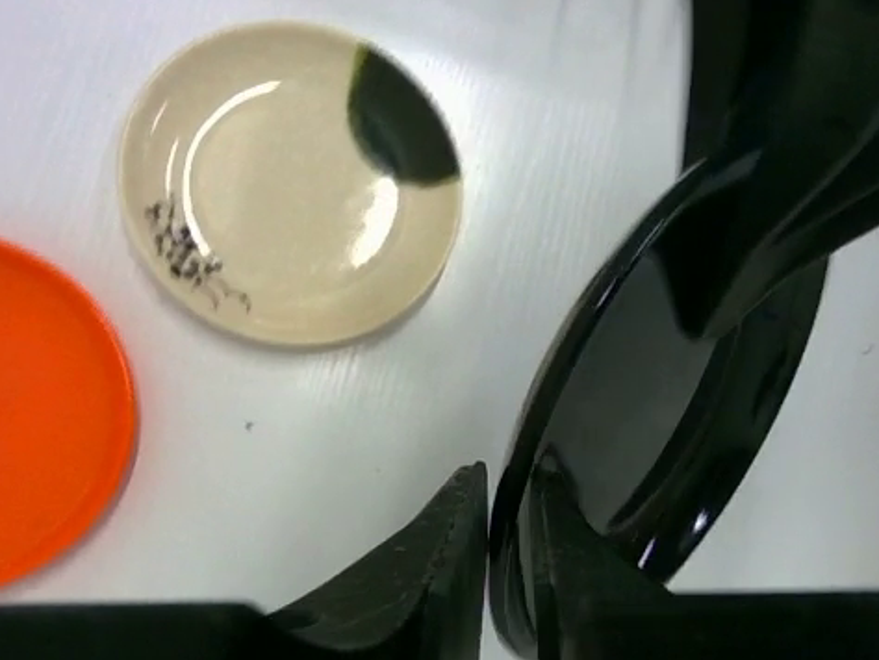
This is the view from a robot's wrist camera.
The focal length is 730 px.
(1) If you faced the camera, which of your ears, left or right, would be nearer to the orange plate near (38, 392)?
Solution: Right
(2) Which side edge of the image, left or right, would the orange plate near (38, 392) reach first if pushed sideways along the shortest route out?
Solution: Left
